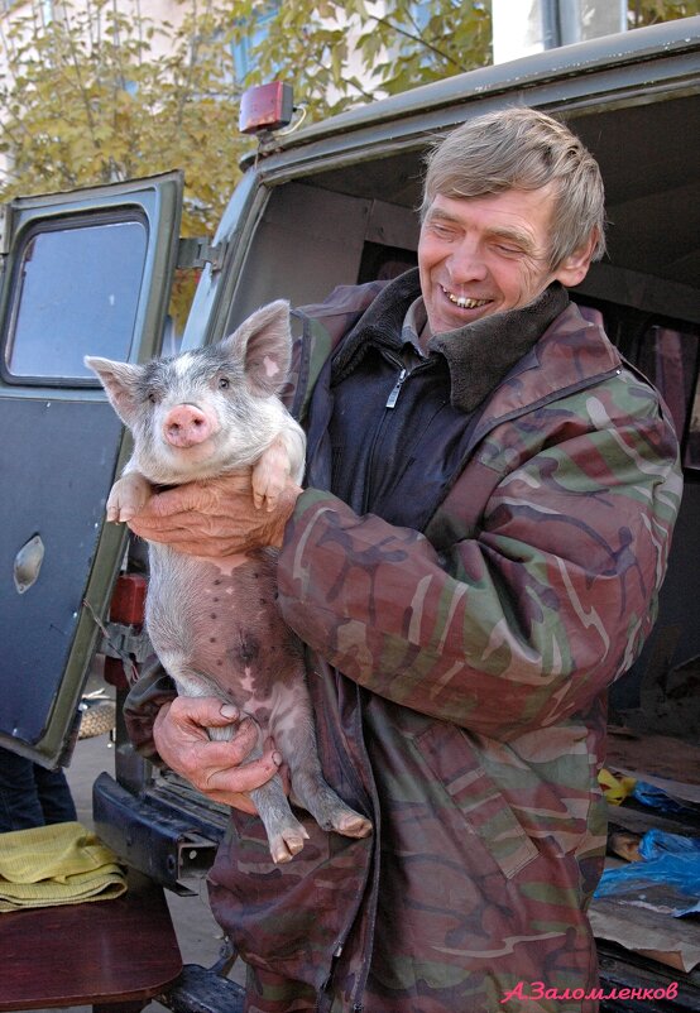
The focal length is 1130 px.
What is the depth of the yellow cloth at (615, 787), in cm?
426.2
